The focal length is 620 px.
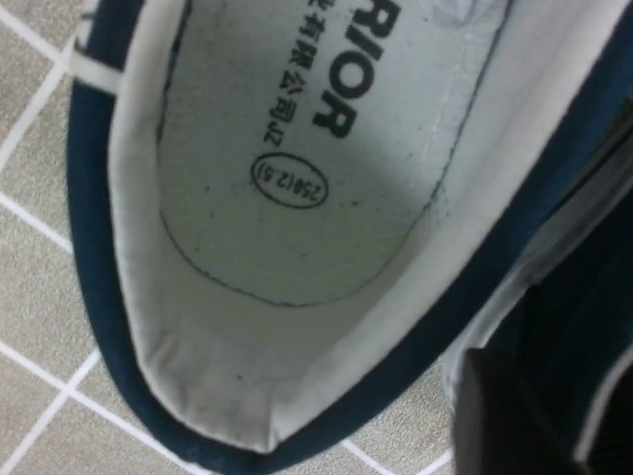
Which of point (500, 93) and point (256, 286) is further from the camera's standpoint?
point (256, 286)

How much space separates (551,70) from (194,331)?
65 millimetres

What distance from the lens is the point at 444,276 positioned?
9.2 cm

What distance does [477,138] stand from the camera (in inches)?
4.53

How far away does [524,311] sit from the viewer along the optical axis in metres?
0.130

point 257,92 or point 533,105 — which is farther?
point 257,92

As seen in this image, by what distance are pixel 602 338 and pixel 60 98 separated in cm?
12.7

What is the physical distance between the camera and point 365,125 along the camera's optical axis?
12.6cm

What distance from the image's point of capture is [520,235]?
0.304 feet

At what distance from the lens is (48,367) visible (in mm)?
177

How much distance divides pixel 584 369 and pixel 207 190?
0.078 metres

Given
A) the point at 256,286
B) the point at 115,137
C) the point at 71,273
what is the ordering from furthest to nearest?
1. the point at 71,273
2. the point at 256,286
3. the point at 115,137

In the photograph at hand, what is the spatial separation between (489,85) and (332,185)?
3.6cm

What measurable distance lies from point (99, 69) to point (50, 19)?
77 mm

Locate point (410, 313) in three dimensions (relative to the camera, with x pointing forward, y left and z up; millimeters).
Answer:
(92, -14, -11)

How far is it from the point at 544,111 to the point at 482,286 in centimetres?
2.6

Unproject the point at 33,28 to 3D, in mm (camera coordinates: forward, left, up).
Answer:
(143, 65, 48)

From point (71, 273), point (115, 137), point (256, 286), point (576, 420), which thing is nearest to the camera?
point (115, 137)

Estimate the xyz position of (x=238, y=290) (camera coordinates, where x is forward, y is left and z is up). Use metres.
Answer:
(0.127, 0.016, -0.011)

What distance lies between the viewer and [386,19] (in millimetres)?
118

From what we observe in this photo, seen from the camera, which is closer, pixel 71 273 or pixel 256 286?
pixel 256 286

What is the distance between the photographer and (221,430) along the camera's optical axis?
88 millimetres

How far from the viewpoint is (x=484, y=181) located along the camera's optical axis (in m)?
0.094
